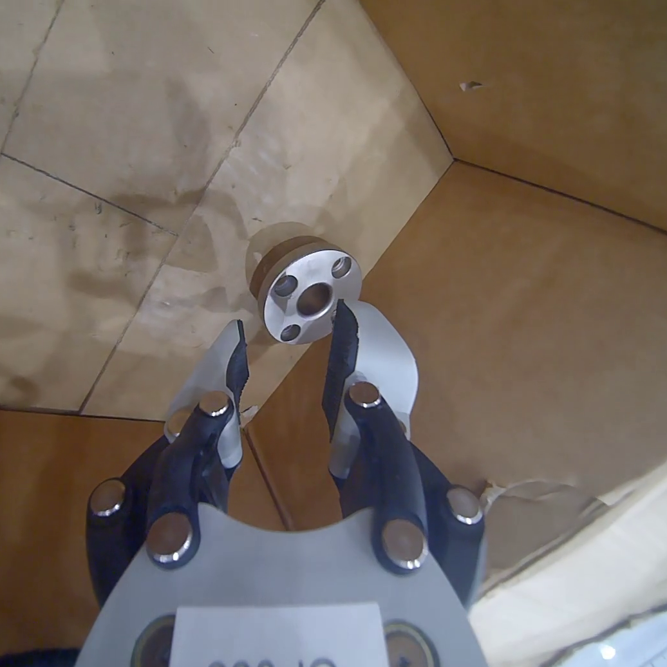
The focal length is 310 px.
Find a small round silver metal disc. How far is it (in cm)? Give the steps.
Location: (308, 299)
Edge pixels: (268, 330), (336, 246)
Span in the image = √((336 − 268)² + (330 − 246)²) = 108 px
Actual span ≈ 5.2 cm
Distance = focal length × actual span / span in the image = 310 × 5.2 / 108 = 14.9 cm
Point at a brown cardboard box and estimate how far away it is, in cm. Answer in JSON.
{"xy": [539, 291], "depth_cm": 12.6}
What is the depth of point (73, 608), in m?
0.106
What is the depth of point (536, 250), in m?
0.130
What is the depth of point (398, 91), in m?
0.132
